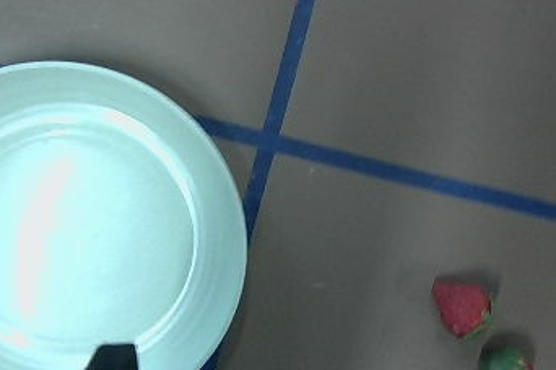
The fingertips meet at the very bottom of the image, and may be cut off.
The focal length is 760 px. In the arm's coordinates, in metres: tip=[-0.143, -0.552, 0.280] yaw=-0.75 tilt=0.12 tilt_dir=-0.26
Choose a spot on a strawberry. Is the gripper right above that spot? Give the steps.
Strawberry: at (465, 304)
Going straight down, the gripper lands at: (290, 169)
Error right in the picture ≈ 0.097 m
Error up in the picture ≈ -0.076 m
Picture right, in the arm's axes = (cos(yaw), sin(yaw)) = (cos(-0.75), sin(-0.75)) = (0.732, -0.682)
Picture up, in the arm's axes = (-sin(yaw), cos(yaw)) = (0.682, 0.732)
Move = error right × picture right + error up × picture up = 0.097 × (0.732, -0.682) + (-0.076) × (0.682, 0.732) = (0.019, -0.122) m
New position = tip + move = (-0.143, -0.552) + (0.019, -0.122) = (-0.124, -0.674) m
Distance to move = √(0.019² + (-0.122)²) = 0.123 m
Lined up (within 0.02 m)? 0.123 ≥ 0.02, so no
